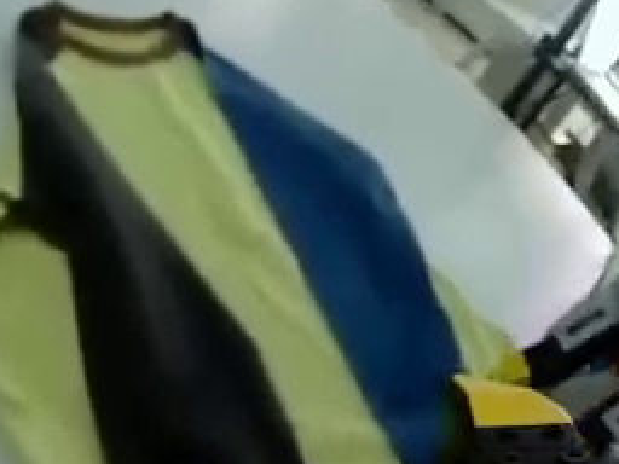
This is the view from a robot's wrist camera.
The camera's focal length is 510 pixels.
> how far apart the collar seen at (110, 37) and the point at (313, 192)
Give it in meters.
0.221 m.
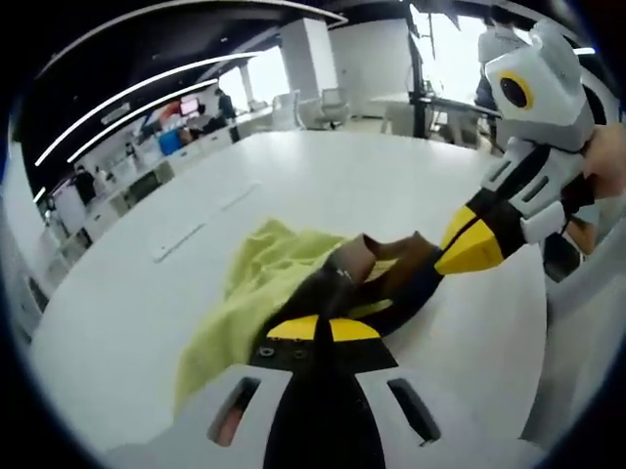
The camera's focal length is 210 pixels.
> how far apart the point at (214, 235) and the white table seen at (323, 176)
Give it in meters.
0.254 m.
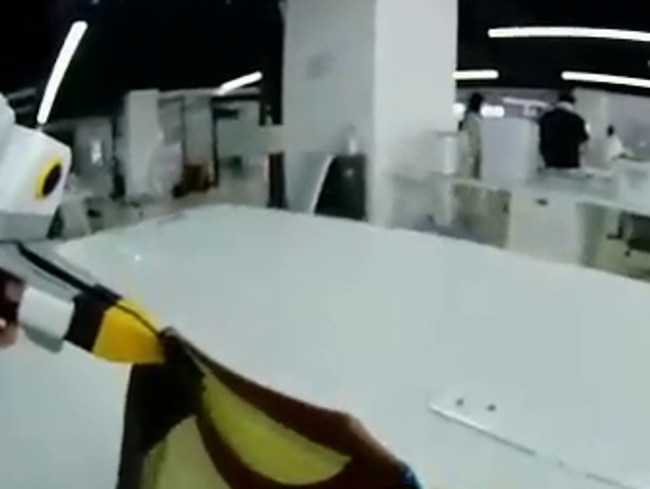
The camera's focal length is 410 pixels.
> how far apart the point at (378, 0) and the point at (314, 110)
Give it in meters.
1.007 m.
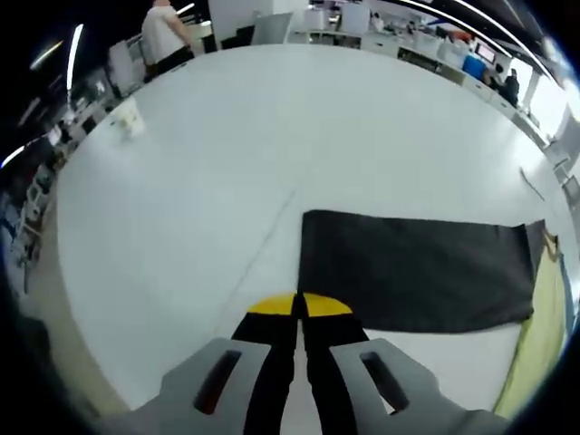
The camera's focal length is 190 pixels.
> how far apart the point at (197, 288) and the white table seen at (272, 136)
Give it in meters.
0.185 m.
